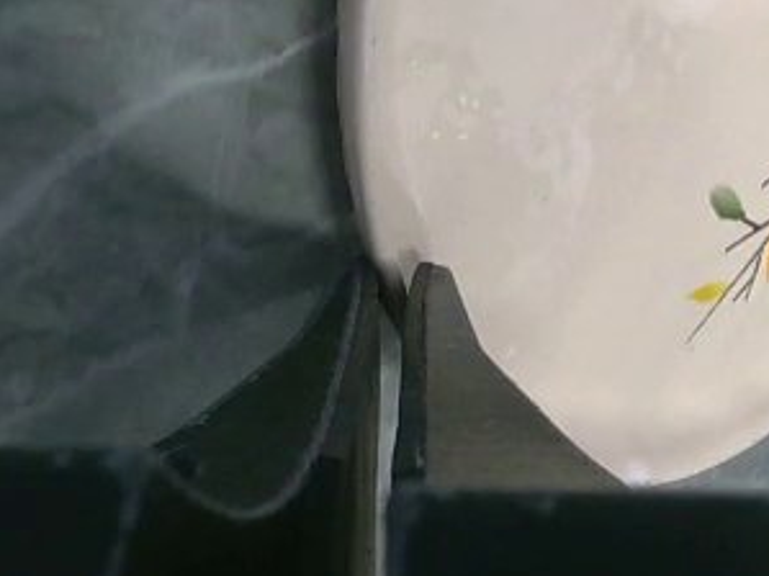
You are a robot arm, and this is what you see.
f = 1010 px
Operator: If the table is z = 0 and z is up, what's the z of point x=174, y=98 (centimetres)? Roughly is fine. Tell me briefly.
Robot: It's 0 cm up.
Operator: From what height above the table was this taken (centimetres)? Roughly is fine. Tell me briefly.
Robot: The camera is at 12 cm.
